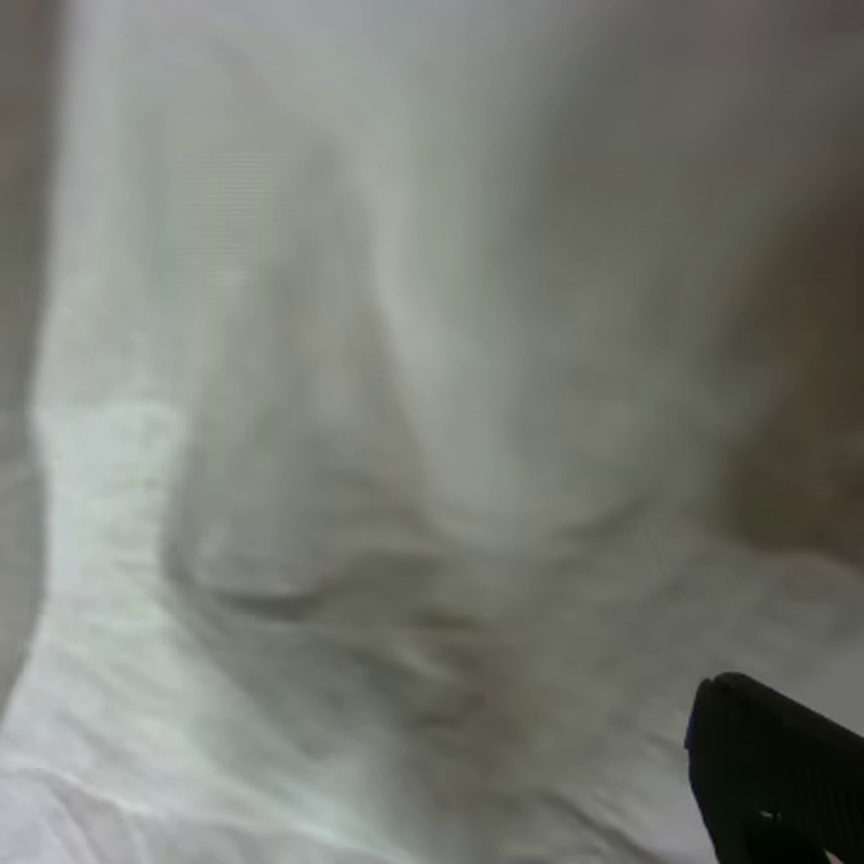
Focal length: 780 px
- whats the distance to the cloth at (334, 382) from the gripper fingers
- 59 millimeters.
